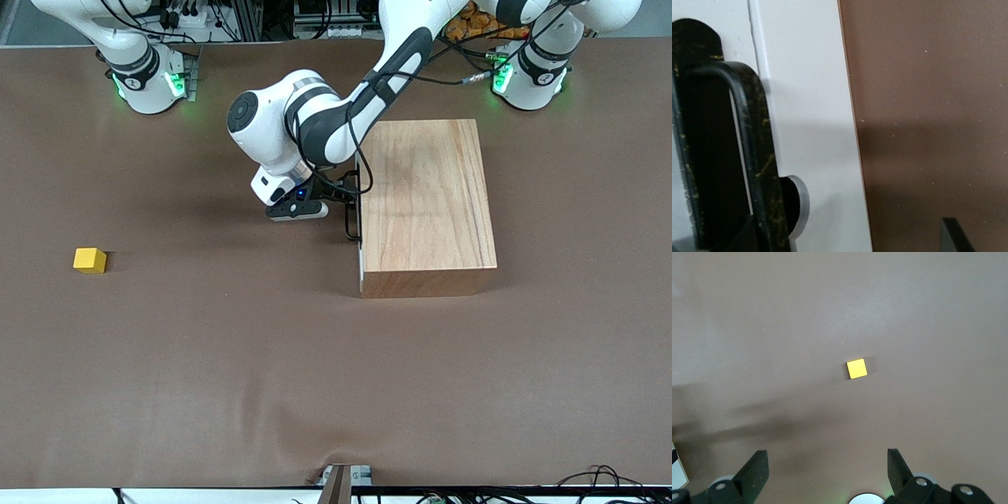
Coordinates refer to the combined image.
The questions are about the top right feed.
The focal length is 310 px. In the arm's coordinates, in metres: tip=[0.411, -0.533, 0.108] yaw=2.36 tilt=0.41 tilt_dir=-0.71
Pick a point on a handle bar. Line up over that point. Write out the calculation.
Handle bar: at (749, 154)
Going straight down, the gripper lands at: (911, 173)
Gap right in the picture ≈ -0.022 m
Gap up in the picture ≈ 0.053 m
Picture right, in the arm's axes = (cos(yaw), sin(yaw)) = (cos(2.36), sin(2.36)) = (-0.710, 0.704)
Picture up, in the arm's axes = (-sin(yaw), cos(yaw)) = (-0.704, -0.710)
Move = gap right · picture right + gap up · picture up = -0.022 · (-0.710, 0.704) + 0.053 · (-0.704, -0.710) = (-0.022, -0.053) m
New position = tip + move = (0.411, -0.533) + (-0.022, -0.053) = (0.389, -0.586) m
Distance to move = √((-0.022)² + (-0.053)²) = 0.057 m
Already lined up (within 0.02 m)? 0.057 ≥ 0.02, so no
